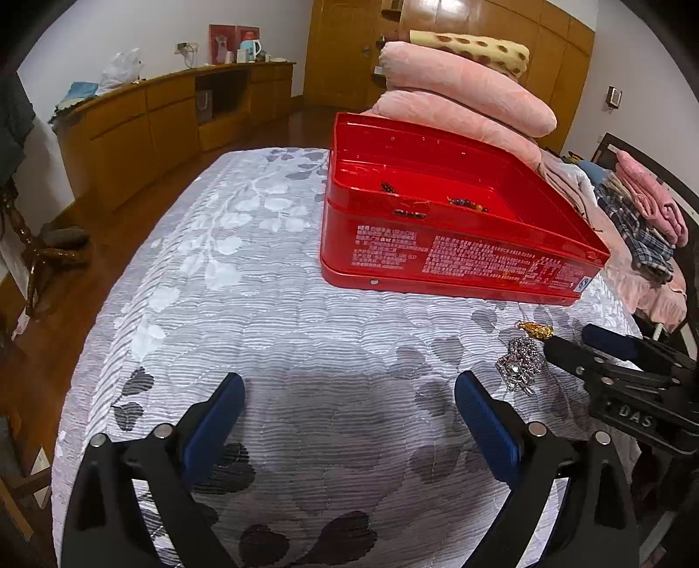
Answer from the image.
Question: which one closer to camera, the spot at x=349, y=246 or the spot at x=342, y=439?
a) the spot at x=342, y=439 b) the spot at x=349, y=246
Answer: a

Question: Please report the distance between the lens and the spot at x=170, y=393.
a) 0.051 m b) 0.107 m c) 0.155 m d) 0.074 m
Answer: b

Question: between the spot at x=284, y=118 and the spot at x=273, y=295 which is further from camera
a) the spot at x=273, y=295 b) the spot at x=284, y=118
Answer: b

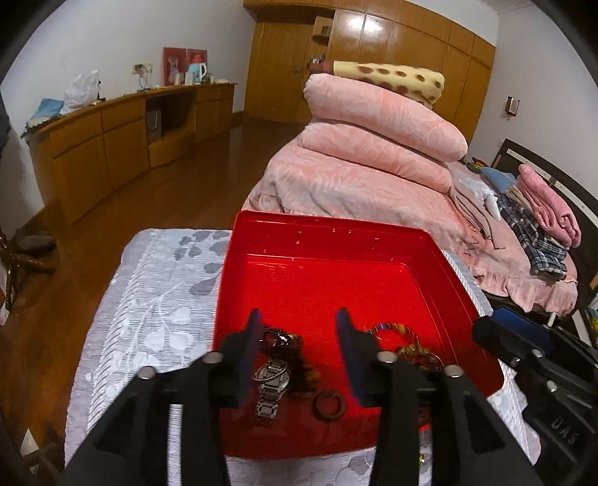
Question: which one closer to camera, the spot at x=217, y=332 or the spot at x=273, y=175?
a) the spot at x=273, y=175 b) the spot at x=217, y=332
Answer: b

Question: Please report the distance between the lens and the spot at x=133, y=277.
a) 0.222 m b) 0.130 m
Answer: a

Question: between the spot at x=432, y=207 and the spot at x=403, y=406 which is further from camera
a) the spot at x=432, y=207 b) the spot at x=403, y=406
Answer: a

